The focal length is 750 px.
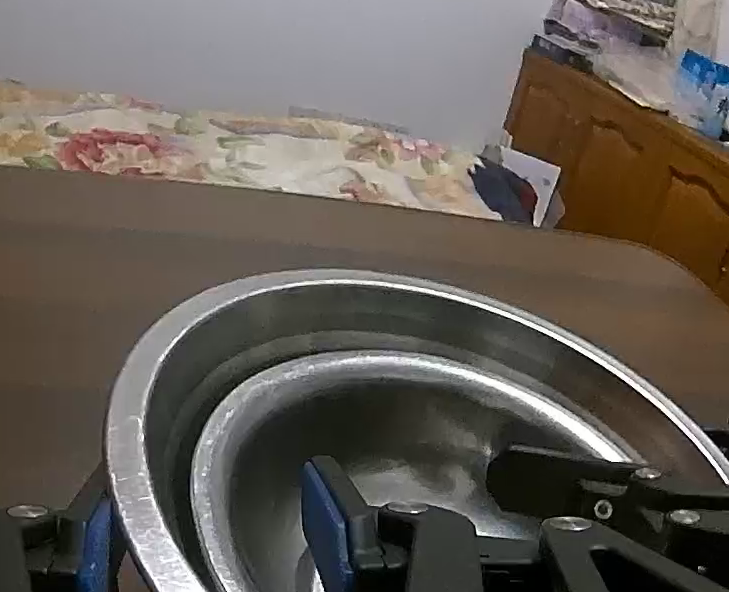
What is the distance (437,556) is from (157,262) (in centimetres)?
29.9

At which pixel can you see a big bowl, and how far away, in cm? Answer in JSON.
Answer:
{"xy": [149, 401], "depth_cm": 15.0}

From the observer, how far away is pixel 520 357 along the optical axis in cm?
23.0

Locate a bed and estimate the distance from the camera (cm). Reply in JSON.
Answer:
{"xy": [179, 141], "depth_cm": 127.9}

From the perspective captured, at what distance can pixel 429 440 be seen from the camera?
0.219m

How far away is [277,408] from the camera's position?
0.190m

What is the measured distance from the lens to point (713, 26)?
200.4 centimetres

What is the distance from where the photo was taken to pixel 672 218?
1.712 m

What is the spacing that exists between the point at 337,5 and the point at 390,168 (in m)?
0.886

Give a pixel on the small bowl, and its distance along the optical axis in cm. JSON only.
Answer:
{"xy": [419, 411], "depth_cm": 21.8}

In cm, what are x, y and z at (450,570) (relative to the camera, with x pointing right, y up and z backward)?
(1.1, -3.4, -8.8)

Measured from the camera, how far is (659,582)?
3.41 inches

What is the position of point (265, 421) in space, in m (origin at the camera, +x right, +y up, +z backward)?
(-0.024, -0.031, -0.185)

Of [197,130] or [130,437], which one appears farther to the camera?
[197,130]

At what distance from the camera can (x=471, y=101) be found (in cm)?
238.6

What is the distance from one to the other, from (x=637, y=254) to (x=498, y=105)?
1931 millimetres

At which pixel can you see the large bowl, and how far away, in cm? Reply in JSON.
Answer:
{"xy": [419, 311], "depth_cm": 22.5}

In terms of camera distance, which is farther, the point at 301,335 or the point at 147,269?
the point at 147,269

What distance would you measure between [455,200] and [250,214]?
1.010m

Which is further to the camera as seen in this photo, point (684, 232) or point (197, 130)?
point (684, 232)

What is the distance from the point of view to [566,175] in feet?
7.003
